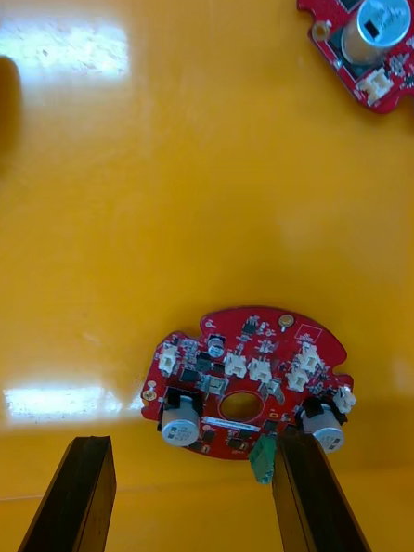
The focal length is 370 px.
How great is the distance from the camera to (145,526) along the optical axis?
0.582ft

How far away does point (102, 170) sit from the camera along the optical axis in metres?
0.137

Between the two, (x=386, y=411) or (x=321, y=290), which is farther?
(x=386, y=411)

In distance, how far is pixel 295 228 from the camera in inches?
5.97

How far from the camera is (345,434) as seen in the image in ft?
0.617

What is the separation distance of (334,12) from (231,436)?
0.583ft

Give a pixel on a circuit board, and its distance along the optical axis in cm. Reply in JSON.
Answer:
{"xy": [249, 396], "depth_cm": 16.8}

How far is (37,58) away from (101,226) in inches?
2.44

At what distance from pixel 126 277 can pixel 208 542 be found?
0.437 feet

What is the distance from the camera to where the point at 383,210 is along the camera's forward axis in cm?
15.2

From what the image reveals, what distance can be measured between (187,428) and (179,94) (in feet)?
0.428

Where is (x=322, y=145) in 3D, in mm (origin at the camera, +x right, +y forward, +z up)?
(45, 142, 51)

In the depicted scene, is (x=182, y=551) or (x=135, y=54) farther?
(x=182, y=551)

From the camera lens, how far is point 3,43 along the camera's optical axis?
4.79 inches

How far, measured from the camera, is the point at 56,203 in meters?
0.140

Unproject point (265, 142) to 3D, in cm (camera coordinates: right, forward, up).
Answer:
(2.2, 14.0, 5.1)

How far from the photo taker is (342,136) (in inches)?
5.58
